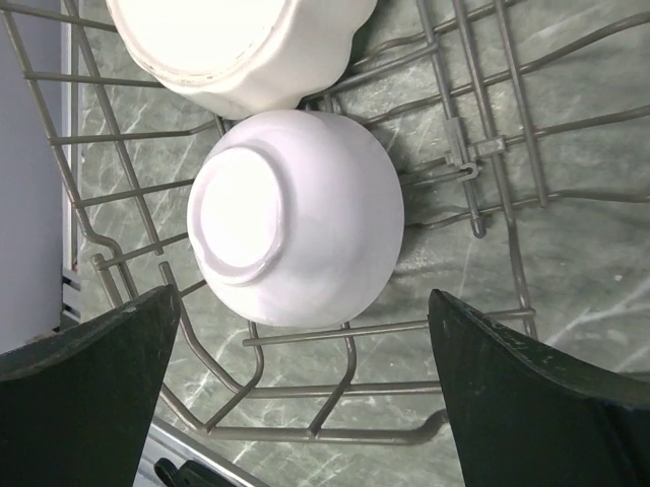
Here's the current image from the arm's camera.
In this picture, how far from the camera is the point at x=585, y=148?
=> approx. 19.2 centimeters
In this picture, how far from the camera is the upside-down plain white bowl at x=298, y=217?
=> approx. 16.6 centimeters
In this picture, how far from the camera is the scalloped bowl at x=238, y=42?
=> approx. 18.2 centimeters
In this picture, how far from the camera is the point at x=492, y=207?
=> approx. 21.4 centimeters
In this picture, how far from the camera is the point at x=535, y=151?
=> approx. 19.9 centimeters
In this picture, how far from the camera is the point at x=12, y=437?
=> approx. 6.9 centimeters
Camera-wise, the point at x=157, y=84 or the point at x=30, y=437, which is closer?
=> the point at x=30, y=437
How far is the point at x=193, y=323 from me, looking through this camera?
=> approx. 32.2 centimeters
